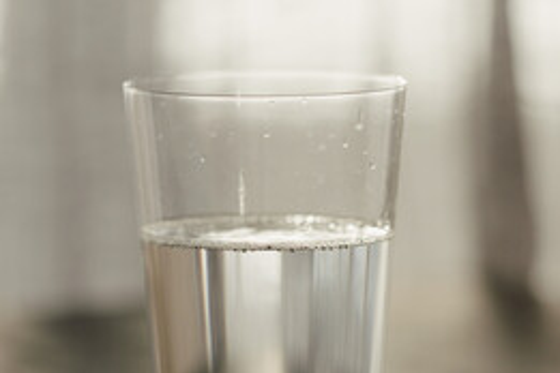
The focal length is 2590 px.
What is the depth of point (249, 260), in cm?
73.8
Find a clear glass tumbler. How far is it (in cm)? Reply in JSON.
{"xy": [267, 271], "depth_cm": 73.8}
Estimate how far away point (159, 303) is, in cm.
75.2
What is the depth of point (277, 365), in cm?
73.9
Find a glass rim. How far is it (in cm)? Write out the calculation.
Pixel: (267, 84)
Edges: (123, 84), (406, 84)
Size in pixels = 406 - 123 = 283 px
Actual size: about 8.7 cm
Distance = focal length * actual size / size in pixels = 2590 * 8.7 / 283 = 79.6 cm
